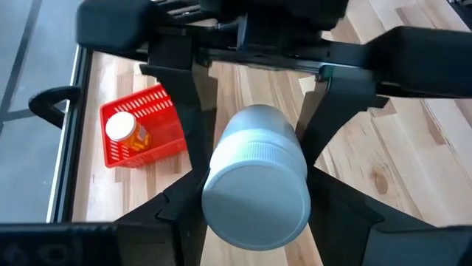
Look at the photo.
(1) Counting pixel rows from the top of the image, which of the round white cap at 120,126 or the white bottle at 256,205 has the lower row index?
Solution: the round white cap
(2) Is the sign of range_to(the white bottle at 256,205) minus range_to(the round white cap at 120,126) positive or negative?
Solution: negative
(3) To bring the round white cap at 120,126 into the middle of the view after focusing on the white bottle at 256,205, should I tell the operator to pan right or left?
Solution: left
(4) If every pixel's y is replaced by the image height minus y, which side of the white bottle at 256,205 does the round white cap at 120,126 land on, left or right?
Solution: left
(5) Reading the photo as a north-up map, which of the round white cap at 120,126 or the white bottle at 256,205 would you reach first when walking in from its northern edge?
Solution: the round white cap
